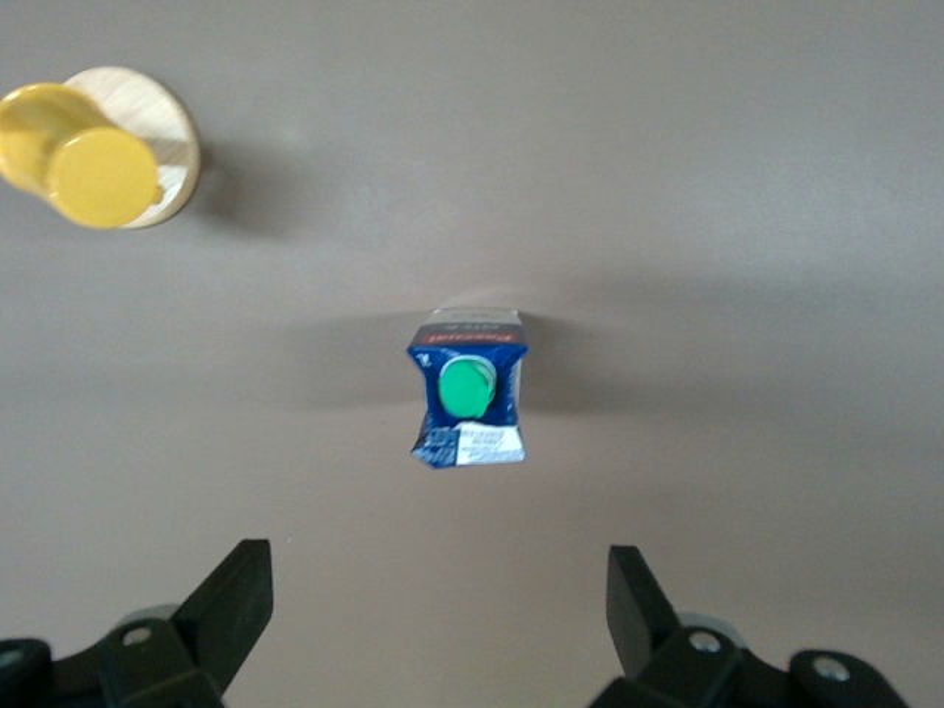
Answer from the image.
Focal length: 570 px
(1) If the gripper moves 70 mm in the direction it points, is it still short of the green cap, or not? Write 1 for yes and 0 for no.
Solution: 1
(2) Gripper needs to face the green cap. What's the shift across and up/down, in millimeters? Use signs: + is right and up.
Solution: 5, 39
